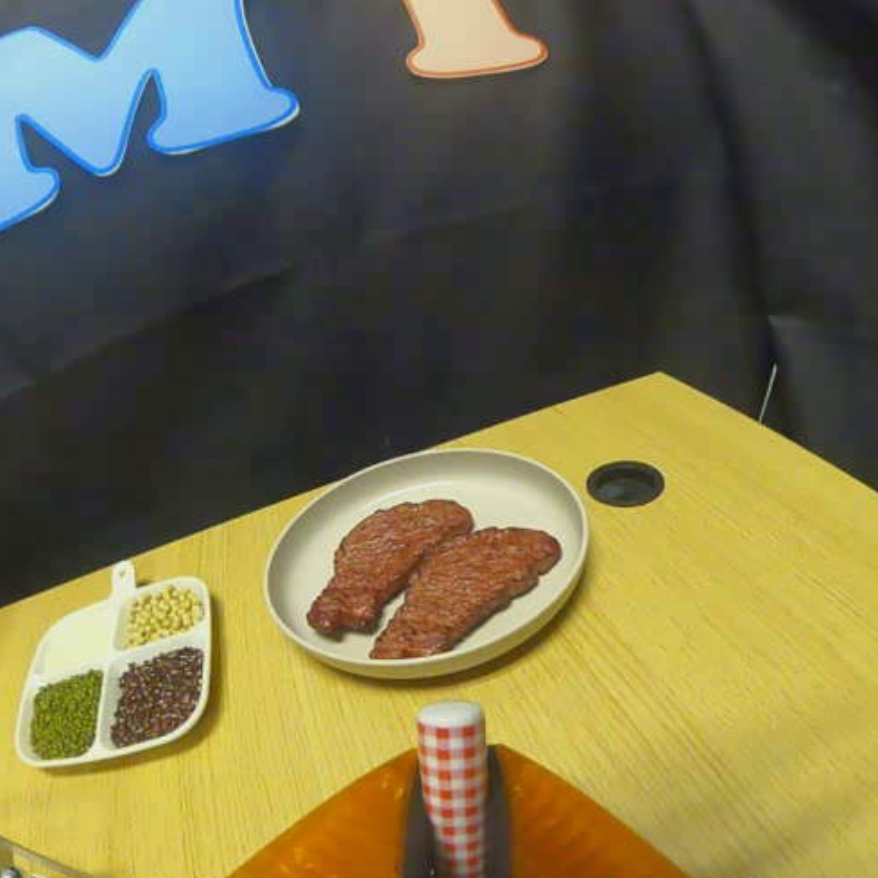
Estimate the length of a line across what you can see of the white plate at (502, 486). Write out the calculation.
Physical size ≈ 19.3 cm
Edges: (267, 602), (586, 527)
Size in the image = √((586 - 267)² + (602 - 527)²) = 328 px
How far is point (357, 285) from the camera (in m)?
0.535
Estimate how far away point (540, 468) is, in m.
0.372
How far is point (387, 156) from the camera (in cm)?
47.7
